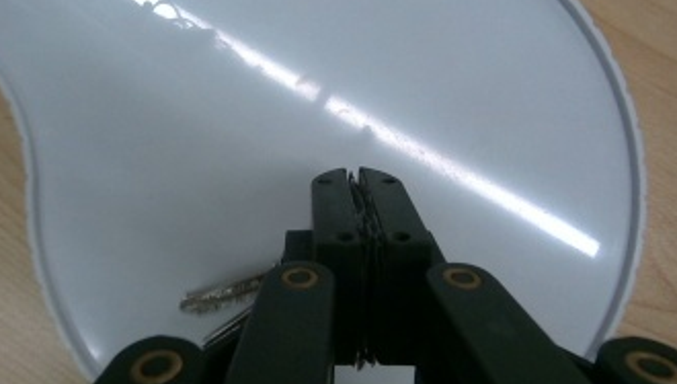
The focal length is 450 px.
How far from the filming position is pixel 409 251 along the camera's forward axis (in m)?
0.080

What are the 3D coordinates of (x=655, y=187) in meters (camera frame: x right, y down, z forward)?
(0.096, -0.001, 0.140)

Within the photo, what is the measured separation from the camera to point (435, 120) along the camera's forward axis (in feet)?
0.412

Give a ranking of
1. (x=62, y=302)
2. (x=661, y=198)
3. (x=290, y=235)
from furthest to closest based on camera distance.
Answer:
1. (x=661, y=198)
2. (x=62, y=302)
3. (x=290, y=235)

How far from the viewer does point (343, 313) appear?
0.081 meters

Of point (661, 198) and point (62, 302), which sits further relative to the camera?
point (661, 198)

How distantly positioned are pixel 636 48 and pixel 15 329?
0.681ft

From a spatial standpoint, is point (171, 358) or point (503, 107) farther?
point (503, 107)

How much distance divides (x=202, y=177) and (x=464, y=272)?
0.077 metres

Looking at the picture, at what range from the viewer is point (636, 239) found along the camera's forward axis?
0.126m

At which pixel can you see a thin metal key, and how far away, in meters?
(222,294), 0.124 meters

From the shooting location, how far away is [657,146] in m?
0.140

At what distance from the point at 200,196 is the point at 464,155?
0.245 feet

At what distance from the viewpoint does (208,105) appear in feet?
0.402

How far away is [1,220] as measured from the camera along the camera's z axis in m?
0.130

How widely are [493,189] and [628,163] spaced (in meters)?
0.039

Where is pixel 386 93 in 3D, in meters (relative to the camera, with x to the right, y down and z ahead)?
(0.013, -0.028, 0.125)

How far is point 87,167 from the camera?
120 millimetres
